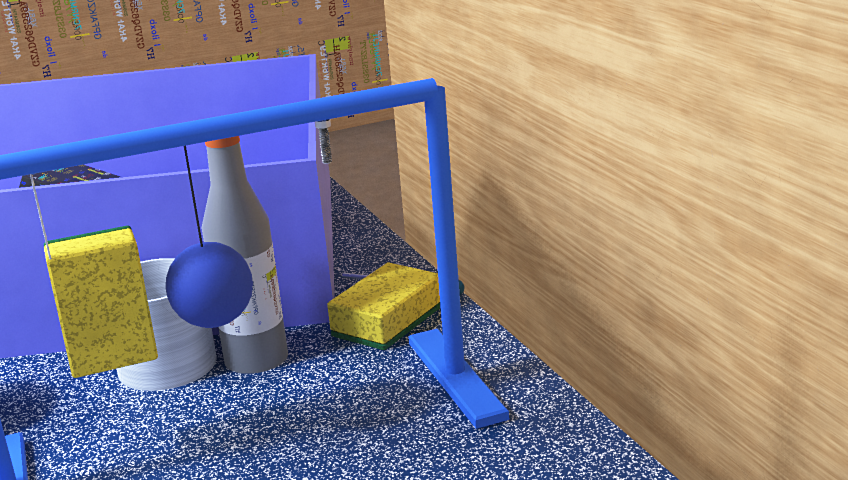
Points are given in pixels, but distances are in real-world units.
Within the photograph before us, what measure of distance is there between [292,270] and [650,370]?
0.505 metres

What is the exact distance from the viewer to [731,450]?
125.1 centimetres

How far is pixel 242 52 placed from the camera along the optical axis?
4.151m

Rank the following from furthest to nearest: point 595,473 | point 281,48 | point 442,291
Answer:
point 281,48 > point 442,291 > point 595,473

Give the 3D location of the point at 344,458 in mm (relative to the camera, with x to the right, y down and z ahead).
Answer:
(-64, 175, 906)

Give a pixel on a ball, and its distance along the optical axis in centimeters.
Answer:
(209,284), 85.4 centimeters

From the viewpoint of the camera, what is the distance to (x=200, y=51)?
408.8cm

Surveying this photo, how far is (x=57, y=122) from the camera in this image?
1.417 m

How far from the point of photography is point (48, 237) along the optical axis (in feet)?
3.480

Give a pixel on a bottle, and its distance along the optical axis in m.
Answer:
[252, 239], 0.993 m

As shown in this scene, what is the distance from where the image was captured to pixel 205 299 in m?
0.855

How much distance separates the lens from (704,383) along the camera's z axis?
127.0 centimetres

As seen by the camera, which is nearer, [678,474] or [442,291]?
[442,291]

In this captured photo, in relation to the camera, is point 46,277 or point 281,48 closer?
point 46,277

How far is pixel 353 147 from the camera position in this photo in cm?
420.6

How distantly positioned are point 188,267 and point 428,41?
986 millimetres

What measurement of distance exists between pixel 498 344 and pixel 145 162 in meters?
0.611

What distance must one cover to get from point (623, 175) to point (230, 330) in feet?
1.741

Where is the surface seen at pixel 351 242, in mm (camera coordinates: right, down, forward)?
(-83, 3, 1298)
